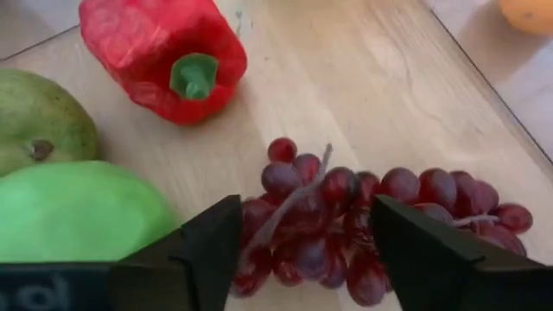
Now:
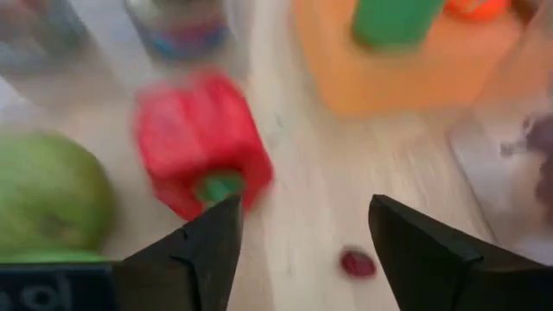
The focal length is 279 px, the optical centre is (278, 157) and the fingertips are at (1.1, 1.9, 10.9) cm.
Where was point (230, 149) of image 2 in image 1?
[190, 26]
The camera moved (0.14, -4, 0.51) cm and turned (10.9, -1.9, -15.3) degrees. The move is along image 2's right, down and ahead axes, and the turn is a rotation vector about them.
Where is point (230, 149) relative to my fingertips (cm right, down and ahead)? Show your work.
Match in image 1: (190, 26)
Lens distortion: small
With the camera's turn undone = (190, 26) rotated by (-10.9, 1.9, 15.3) degrees = (234, 71)
Shift in y = 71 − 149 = -78 px
Pixels from centre = 71 − 157 = -86 px
Depth = (focal length × move down − pixels from centre × move ahead) ÷ shift = (279 × (-4) − (-86) × 0.51) ÷ (-78) = (-1116 − (-43.86)) ÷ (-78) = -1072.14 ÷ (-78) = 13.7 cm
Right of the camera = (x − centre x) × depth ÷ focal length = (230 − 278) × 13.7 ÷ 279 = -2.4 cm
Down from the camera = (y − centre y) × depth ÷ focal length = (149 − 157) × 13.7 ÷ 279 = -0.4 cm
From the fingertips = (right, down, depth) − fingertips = (-2.4, -0.4, 13.7) − (1.1, 1.9, 10.9) = (-3.5, -2.3, 2.8) cm
Between the fingers? no
